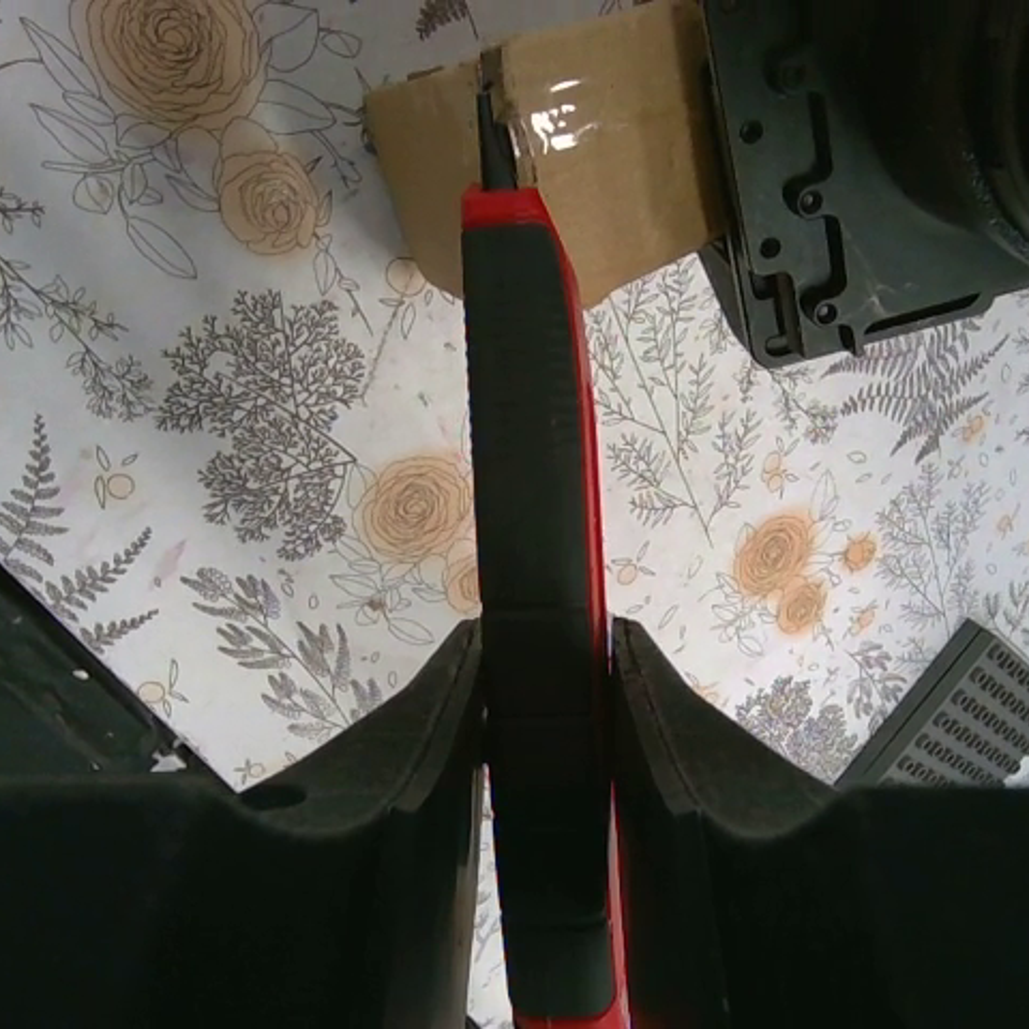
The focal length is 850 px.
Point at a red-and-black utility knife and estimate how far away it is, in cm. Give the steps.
Position in the image: (532, 427)
Endpoints: (478, 558), (600, 552)
Size in the image = √((600 - 478)² + (558 - 552)²) = 122 px
Actual size ≈ 1.8 cm
Distance = focal length · actual size / size in the image = 850 · 1.8 / 122 = 12.5 cm
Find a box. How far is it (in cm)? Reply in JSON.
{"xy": [605, 106], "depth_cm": 15.4}
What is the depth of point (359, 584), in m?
0.289
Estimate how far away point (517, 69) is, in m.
0.145
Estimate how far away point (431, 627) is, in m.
0.311
